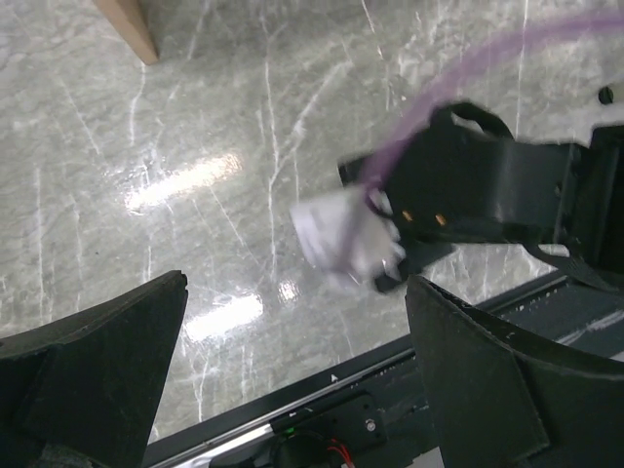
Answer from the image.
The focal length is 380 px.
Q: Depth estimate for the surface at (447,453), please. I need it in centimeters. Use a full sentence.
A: Measured from the camera, the surface at (447,453) is 10.3 cm away.
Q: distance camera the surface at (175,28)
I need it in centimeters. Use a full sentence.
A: From the viewpoint of this photo, the surface at (175,28) is 38.0 cm away.
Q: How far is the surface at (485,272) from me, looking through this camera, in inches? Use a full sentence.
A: The z-distance from the camera to the surface at (485,272) is 17.8 in.
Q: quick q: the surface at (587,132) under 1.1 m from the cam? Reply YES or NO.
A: YES
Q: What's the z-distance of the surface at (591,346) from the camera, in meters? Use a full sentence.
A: From the viewpoint of this photo, the surface at (591,346) is 0.475 m away.
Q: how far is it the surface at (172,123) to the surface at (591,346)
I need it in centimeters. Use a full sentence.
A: The surface at (172,123) and the surface at (591,346) are 56.3 cm apart.
